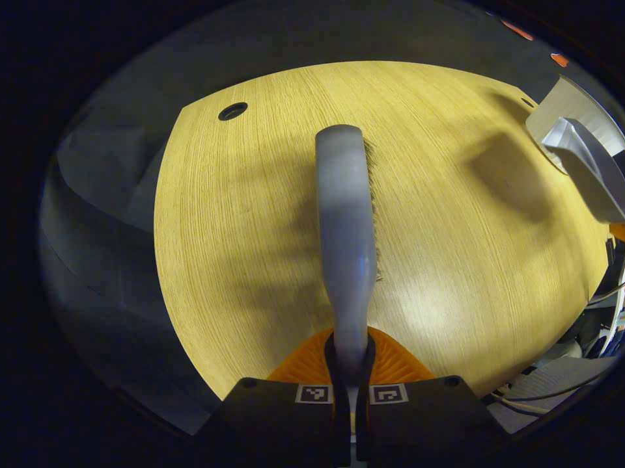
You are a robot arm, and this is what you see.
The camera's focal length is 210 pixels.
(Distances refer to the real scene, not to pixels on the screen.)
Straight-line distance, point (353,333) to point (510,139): 17.6 inches.
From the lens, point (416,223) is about 8.2 inches away.
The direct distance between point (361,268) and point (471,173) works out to 9.6 inches.
